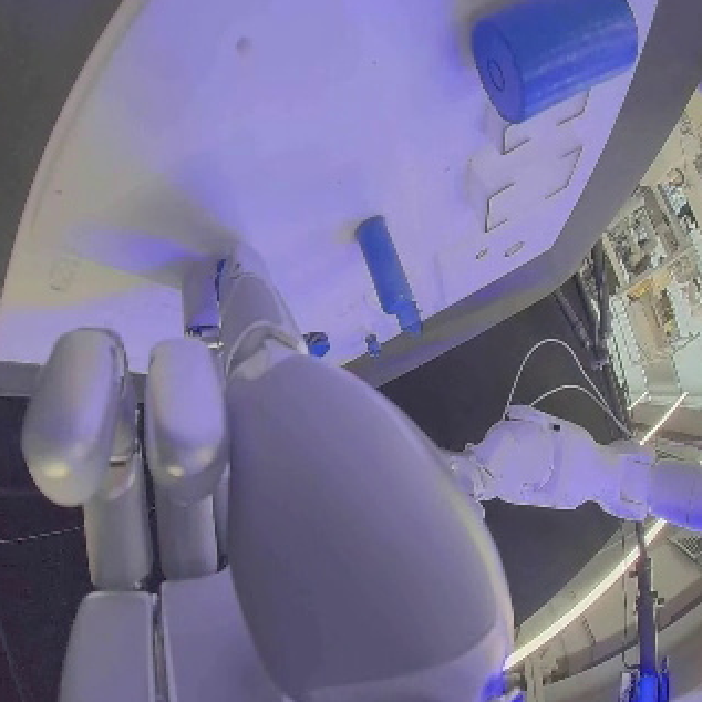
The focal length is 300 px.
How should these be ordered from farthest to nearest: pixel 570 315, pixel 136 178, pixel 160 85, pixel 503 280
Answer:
pixel 570 315
pixel 503 280
pixel 136 178
pixel 160 85

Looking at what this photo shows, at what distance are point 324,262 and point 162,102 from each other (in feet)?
0.413

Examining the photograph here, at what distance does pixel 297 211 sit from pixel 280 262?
35mm

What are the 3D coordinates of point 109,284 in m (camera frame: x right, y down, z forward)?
(-0.121, -0.029, 0.118)

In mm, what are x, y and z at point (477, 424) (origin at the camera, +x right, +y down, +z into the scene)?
(347, 156, 771)

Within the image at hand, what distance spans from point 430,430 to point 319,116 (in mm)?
785

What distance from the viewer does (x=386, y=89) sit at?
99 mm

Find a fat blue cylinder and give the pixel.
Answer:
[554,49]

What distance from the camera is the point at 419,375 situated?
824mm

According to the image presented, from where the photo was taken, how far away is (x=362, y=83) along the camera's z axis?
0.093 metres

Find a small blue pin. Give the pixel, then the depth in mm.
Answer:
(388, 269), 139 mm

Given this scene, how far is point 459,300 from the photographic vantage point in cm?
38.6

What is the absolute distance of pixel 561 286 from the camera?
72.4 centimetres

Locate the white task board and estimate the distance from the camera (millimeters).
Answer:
(240, 80), 75 millimeters

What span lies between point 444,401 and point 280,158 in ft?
2.520

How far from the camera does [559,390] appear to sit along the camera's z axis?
707mm

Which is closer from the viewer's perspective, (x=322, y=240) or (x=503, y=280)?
(x=322, y=240)

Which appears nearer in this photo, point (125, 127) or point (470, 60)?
point (125, 127)

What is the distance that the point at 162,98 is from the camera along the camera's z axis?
2.65 inches

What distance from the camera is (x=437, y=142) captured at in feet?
0.432
